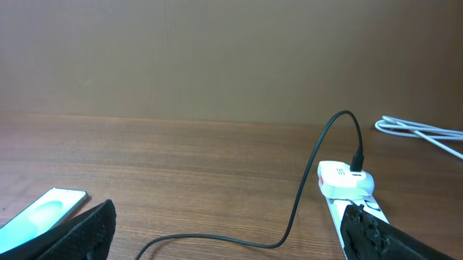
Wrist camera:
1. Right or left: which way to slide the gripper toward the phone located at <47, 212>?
Left.
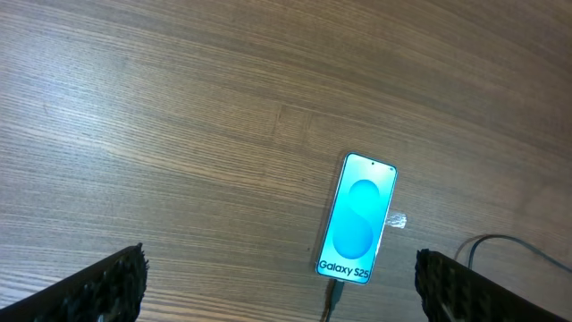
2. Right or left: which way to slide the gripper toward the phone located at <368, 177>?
Right.
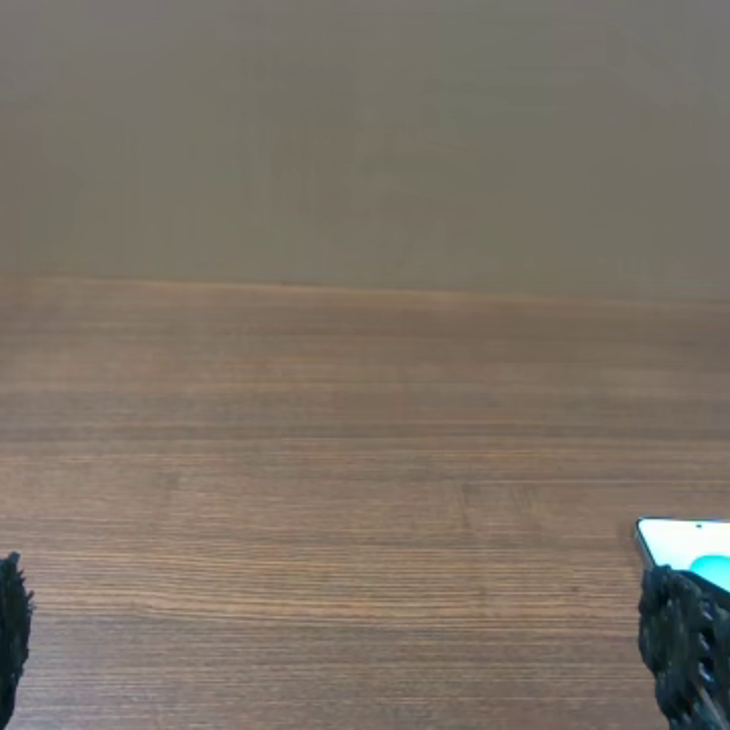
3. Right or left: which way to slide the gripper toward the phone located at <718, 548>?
Right.
